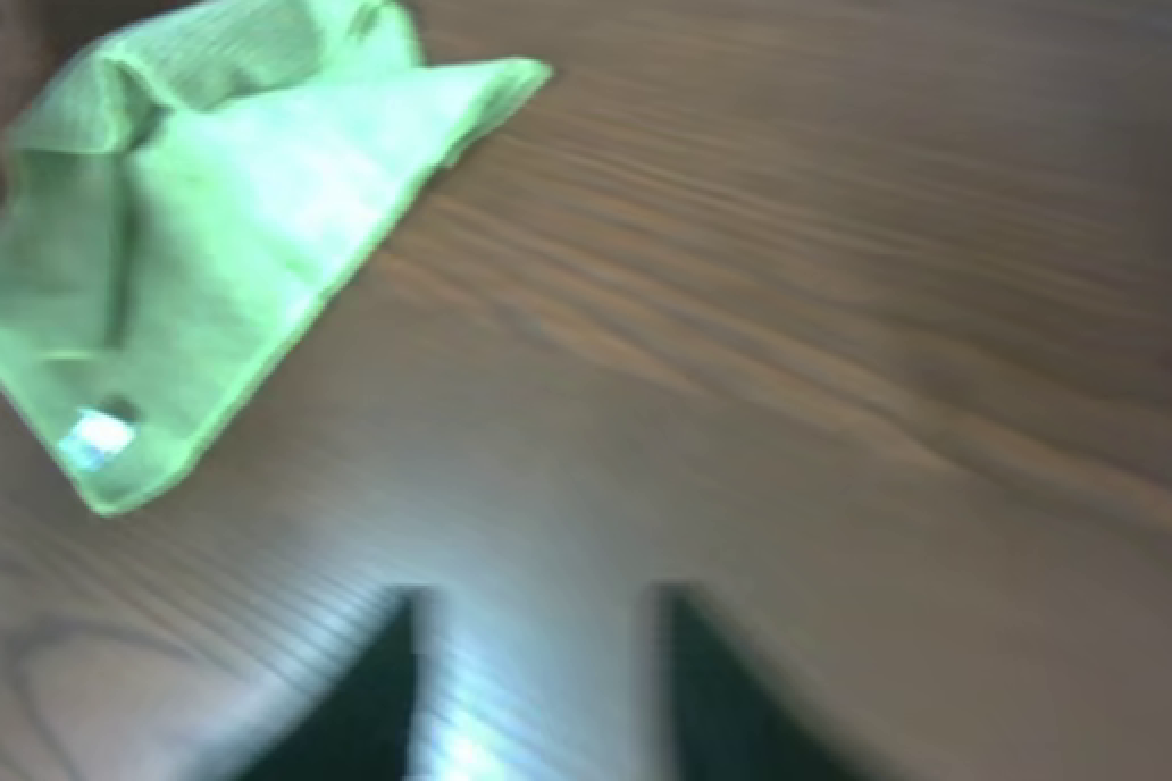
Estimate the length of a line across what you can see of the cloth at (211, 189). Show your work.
Real size ≈ 16.6 cm
Edges: (73, 63), (328, 295)
Size in the image = sqrt((328 - 73)^2 + (295 - 63)^2) = 345 px
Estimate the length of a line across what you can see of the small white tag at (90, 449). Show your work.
Real size ≈ 2.9 cm
Edges: (78, 467), (113, 416)
Size in the image = sqrt((113 - 78)^2 + (467 - 416)^2) = 62 px
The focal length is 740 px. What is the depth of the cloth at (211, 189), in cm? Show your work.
Depth = focal length * real size / size in the image = 740 * 16.6 / 345 = 35.6 cm
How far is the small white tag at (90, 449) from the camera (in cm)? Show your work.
Depth = focal length * real size / size in the image = 740 * 2.9 / 62 = 34.6 cm
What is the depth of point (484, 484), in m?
0.313
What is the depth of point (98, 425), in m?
0.359
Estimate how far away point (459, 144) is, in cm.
34.1
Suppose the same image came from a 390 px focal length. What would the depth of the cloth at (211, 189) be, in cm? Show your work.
Depth = focal length * real size / size in the image = 390 * 16.6 / 345 = 18.8 cm
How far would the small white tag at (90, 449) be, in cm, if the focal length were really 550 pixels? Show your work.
Depth = focal length * real size / size in the image = 550 * 2.9 / 62 = 25.7 cm
